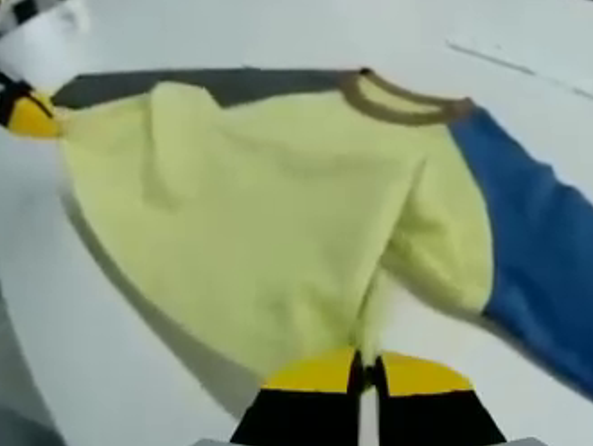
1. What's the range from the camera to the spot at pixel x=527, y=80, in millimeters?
About 363 mm.
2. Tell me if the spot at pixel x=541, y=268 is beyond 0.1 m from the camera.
Yes.
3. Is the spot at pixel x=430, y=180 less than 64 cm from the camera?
Yes.
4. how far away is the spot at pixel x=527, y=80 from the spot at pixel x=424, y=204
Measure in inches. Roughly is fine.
I'd say 10 in.
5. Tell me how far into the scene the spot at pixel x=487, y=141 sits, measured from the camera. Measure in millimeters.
Looks like 292 mm.
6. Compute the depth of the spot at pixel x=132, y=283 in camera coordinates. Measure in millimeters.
It's 248 mm away.
